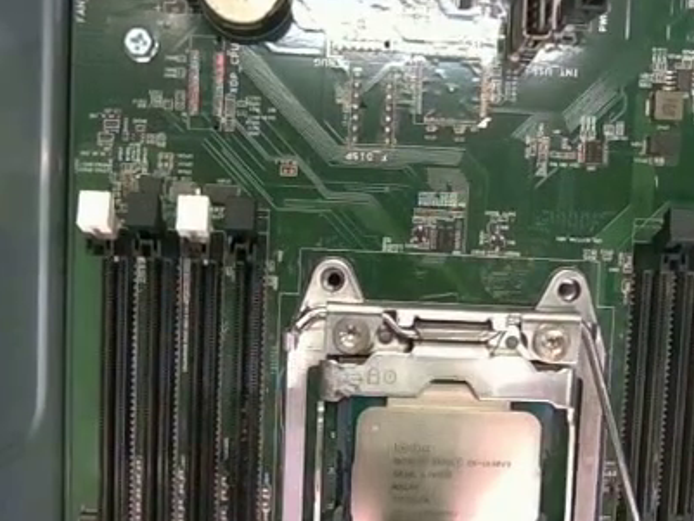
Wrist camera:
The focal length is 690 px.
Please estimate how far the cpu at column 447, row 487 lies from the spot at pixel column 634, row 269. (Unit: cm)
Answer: 6.9
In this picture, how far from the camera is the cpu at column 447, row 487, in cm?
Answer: 15.5
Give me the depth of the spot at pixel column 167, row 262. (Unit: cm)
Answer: 16.0
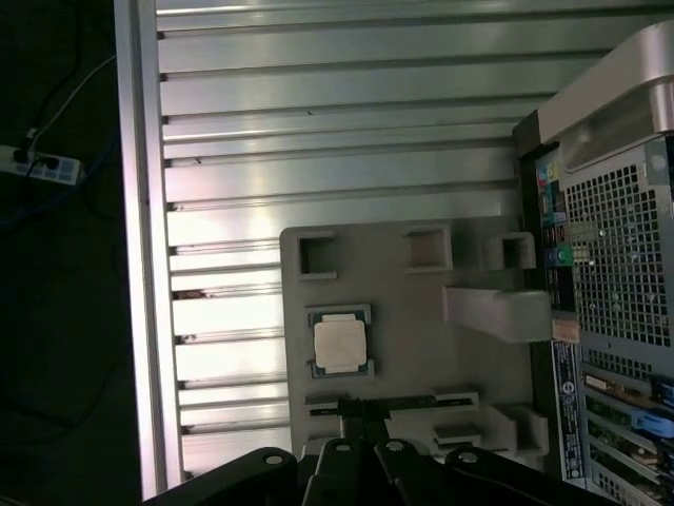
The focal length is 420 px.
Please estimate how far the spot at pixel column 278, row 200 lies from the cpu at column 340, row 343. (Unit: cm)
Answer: 13.7
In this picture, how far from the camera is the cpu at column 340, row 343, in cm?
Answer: 35.0
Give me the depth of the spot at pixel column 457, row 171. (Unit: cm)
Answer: 38.0
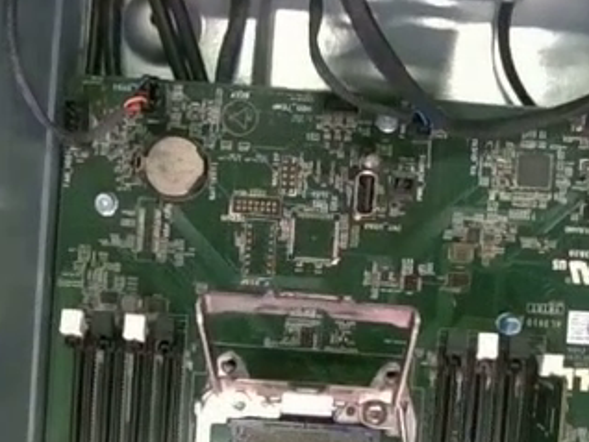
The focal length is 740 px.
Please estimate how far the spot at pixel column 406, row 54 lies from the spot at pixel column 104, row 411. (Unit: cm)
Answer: 16.6
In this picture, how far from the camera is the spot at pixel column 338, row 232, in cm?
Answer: 25.5
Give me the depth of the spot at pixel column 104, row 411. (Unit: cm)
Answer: 25.3
